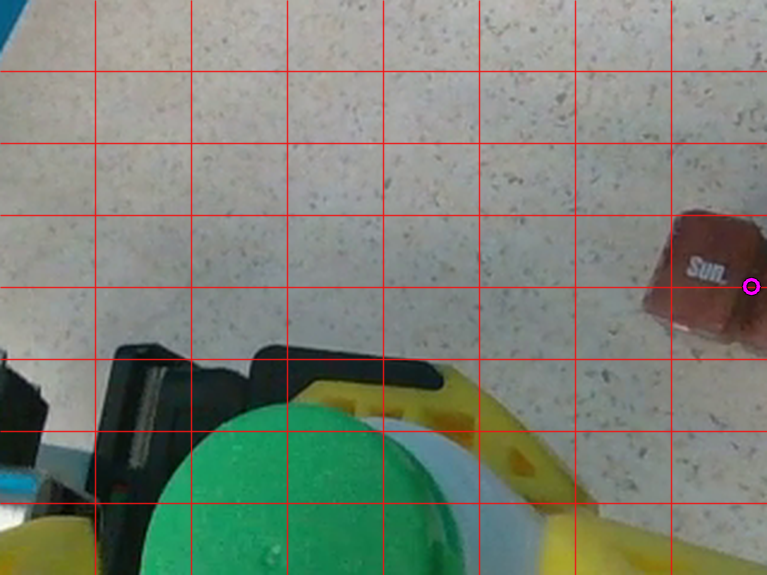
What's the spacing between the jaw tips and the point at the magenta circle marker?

9.6 inches

